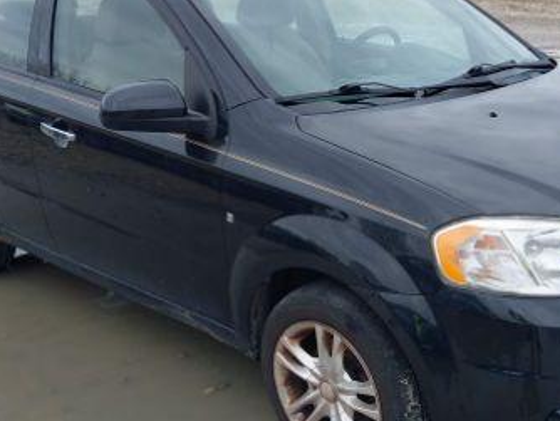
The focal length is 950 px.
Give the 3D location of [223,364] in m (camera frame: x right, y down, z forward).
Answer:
(-0.24, 0.67, 4.15)

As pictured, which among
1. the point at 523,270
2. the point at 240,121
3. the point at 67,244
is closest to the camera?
the point at 523,270

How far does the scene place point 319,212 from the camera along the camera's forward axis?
9.86ft

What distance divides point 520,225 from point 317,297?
0.71 m

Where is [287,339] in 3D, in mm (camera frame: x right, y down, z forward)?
(26, 439, 3222)

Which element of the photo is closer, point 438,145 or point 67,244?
point 438,145

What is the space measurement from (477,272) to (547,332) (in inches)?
10.3

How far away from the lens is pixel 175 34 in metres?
3.61

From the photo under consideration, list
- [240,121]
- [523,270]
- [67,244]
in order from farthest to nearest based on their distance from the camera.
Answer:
1. [67,244]
2. [240,121]
3. [523,270]

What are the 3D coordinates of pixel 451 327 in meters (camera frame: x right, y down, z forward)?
(0.49, 0.34, 2.68)

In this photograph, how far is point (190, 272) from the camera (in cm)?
364

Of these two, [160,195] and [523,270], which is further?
[160,195]

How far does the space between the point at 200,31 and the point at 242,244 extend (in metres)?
0.82

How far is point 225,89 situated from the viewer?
3395 millimetres

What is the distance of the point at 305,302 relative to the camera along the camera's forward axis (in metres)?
3.07

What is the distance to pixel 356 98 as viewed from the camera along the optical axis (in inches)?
135

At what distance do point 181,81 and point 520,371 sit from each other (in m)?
1.70

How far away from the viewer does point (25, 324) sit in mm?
4732

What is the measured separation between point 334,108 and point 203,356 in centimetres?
145

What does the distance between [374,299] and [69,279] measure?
9.32 feet

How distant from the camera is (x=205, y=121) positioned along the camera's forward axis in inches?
133

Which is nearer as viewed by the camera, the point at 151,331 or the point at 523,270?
the point at 523,270

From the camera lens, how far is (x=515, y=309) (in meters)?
2.60
